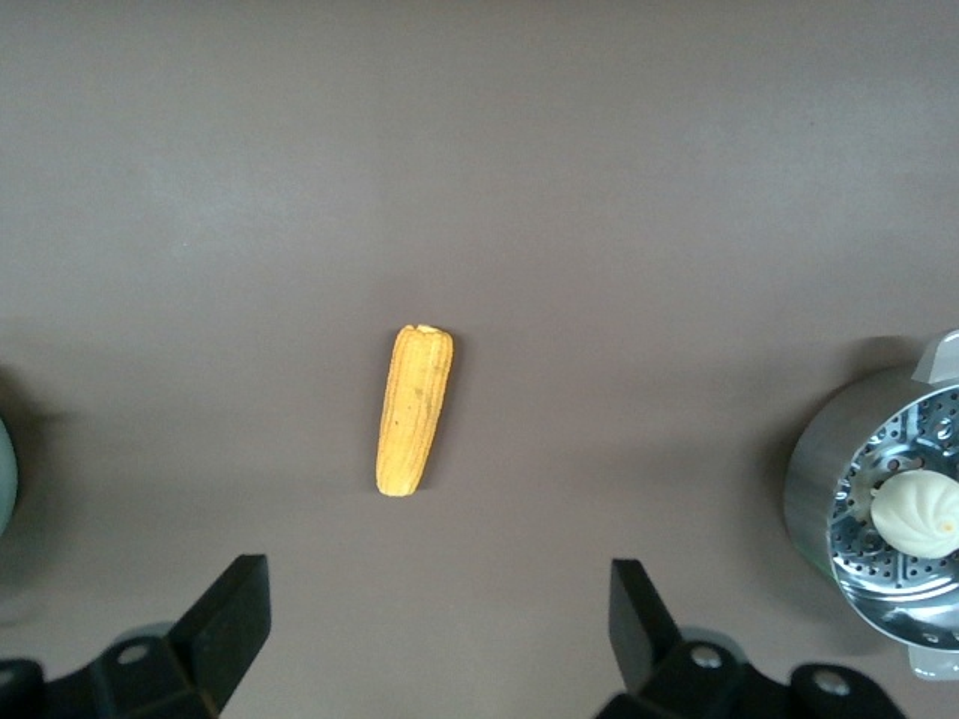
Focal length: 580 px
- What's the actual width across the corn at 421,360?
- About 0.05 m, judging by the image.
